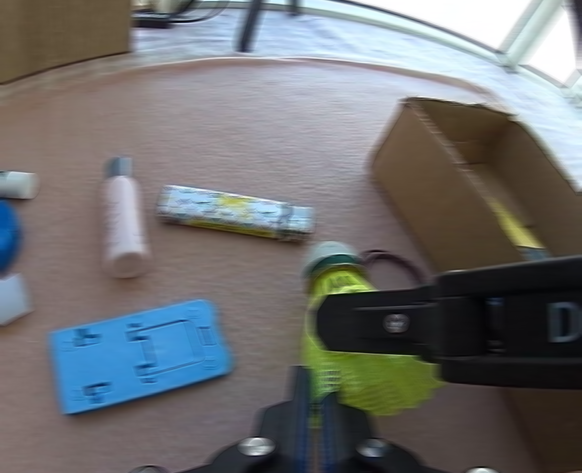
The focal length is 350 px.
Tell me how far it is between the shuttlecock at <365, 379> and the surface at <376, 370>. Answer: about 0.5 cm
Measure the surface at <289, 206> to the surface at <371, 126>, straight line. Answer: about 14.4 cm
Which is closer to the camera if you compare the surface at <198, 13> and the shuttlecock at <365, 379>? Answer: the shuttlecock at <365, 379>
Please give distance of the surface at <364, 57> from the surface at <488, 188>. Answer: about 24.2 cm
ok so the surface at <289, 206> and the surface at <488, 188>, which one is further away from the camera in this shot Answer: the surface at <488, 188>
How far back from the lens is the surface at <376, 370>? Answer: about 11.1 cm
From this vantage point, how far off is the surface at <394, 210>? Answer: about 23.2 cm
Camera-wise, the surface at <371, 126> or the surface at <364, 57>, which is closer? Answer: the surface at <371, 126>
